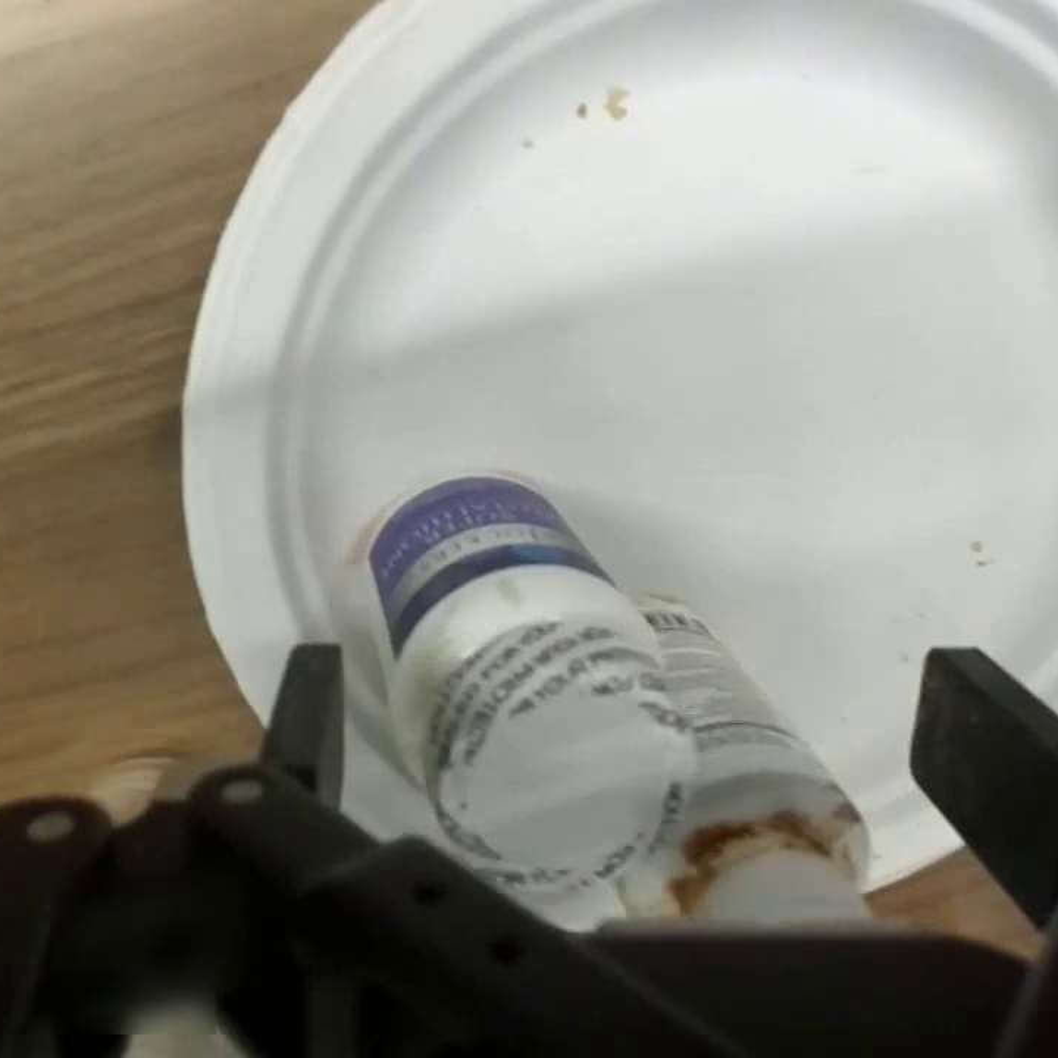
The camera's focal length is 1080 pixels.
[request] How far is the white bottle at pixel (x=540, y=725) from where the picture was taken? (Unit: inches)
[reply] Around 5.6 inches
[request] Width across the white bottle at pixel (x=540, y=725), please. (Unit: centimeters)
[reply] Around 4.0 centimeters
